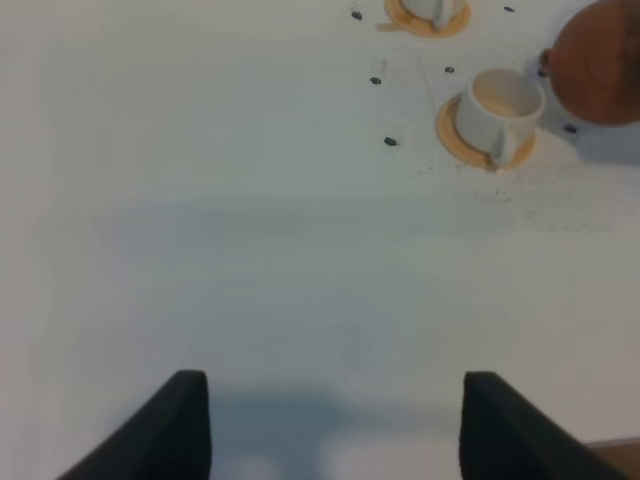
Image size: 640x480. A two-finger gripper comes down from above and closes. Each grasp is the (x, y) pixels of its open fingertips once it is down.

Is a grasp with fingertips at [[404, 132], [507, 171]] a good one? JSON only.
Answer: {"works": false, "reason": "slips"}

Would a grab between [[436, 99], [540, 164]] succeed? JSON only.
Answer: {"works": true}

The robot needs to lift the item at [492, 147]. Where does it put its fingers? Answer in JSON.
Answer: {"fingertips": [[439, 119], [546, 137]]}

